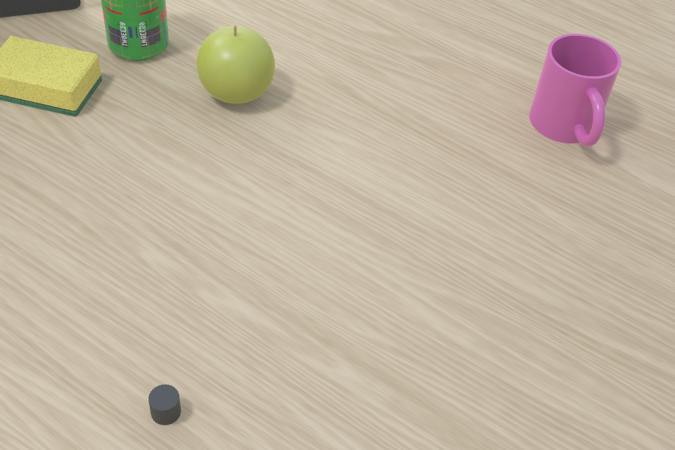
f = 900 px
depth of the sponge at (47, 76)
0.808 m
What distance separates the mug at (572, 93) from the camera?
0.800 m
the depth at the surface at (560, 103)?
0.813 m
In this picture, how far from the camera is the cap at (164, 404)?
0.605 m
